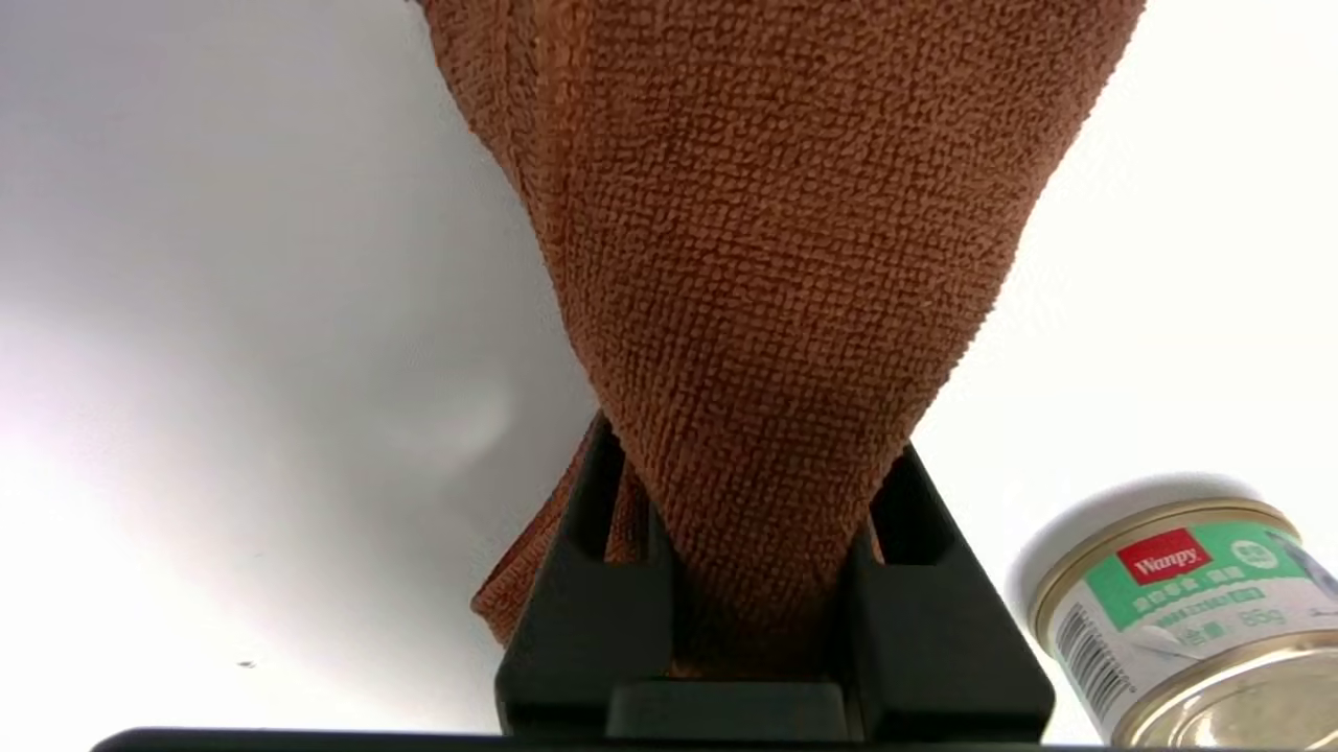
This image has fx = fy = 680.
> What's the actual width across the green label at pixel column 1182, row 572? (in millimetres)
18mm.
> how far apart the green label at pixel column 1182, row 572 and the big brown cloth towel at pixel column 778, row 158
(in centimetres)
14.2cm.
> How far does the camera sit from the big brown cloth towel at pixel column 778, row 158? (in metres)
0.066m.
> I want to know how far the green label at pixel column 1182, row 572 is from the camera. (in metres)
0.146m.
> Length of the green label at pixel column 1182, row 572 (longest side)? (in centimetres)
4.3cm.
